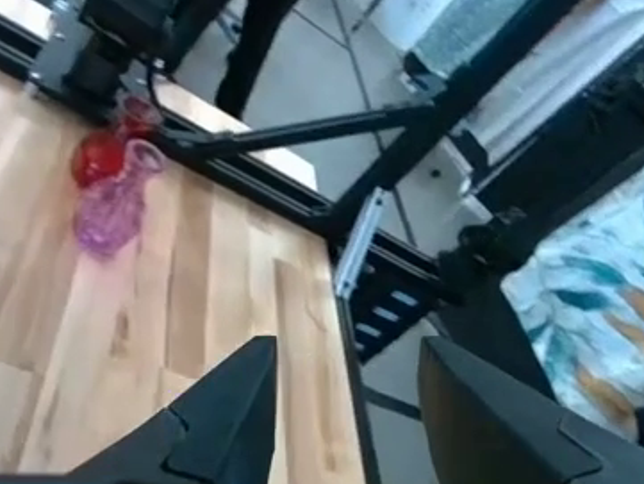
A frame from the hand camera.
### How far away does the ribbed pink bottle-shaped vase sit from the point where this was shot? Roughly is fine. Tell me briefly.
Somewhere near 51 centimeters.

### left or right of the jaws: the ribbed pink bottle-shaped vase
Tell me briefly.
Left, I think.

